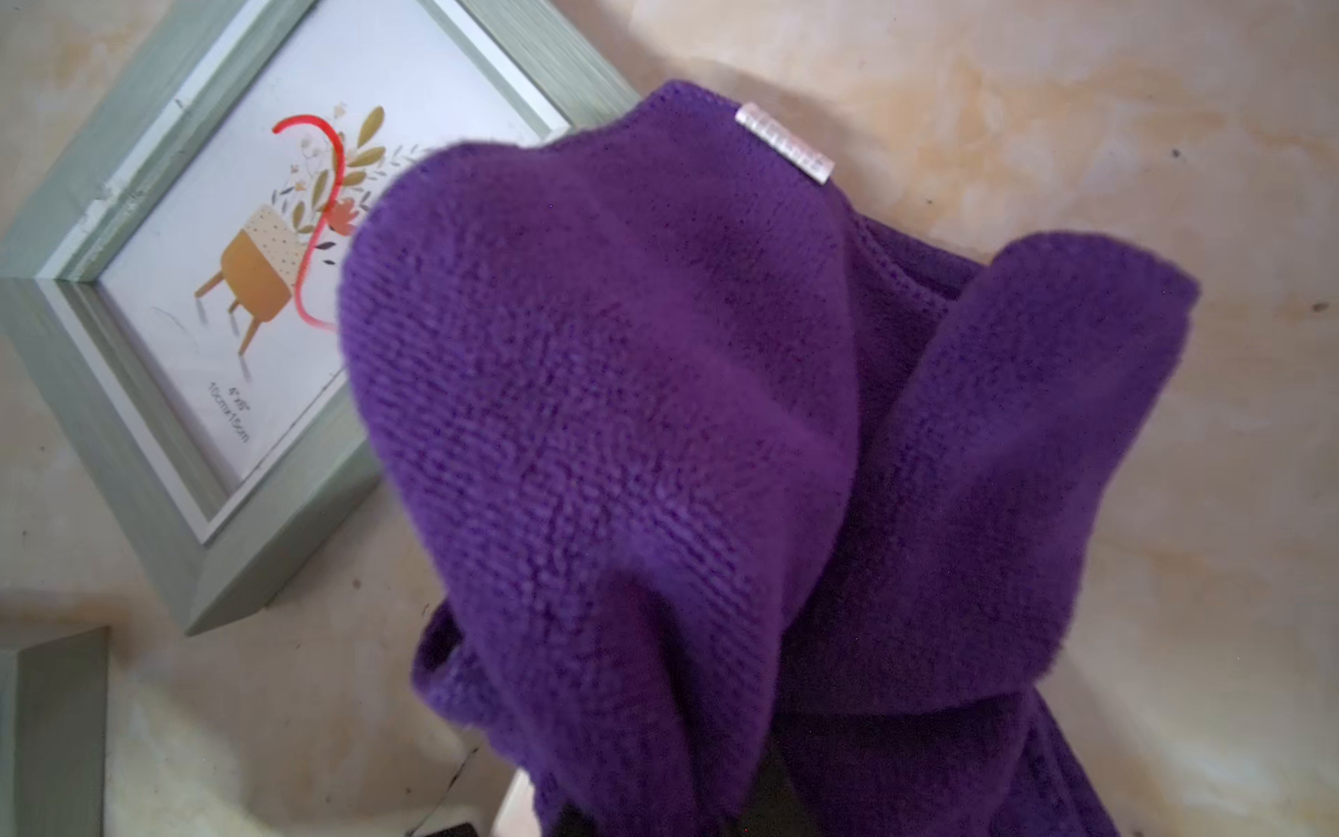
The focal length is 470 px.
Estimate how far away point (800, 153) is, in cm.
10.8
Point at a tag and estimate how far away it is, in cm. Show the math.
Pixel: (750, 114)
Edges: (740, 108), (829, 175)
Size in the image = sqrt((829 - 740)^2 + (175 - 108)^2) = 111 px
True size: about 2.6 cm
Distance = focal length * true size / size in the image = 470 * 2.6 / 111 = 11.0 cm
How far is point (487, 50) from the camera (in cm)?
12.8
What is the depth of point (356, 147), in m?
0.150
